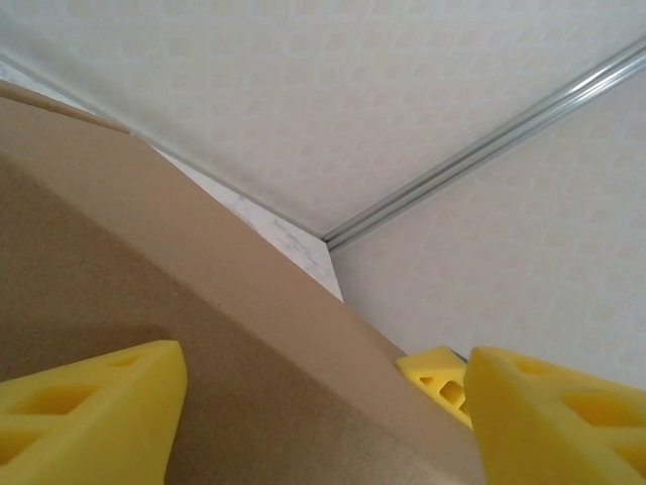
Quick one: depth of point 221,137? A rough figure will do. 587 millimetres.
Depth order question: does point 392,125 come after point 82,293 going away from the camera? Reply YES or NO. YES.
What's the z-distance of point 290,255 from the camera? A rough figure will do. 688 millimetres.
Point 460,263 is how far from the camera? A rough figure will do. 715 millimetres.
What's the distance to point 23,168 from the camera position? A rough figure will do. 82 millimetres.
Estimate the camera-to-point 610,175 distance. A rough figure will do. 621 millimetres.
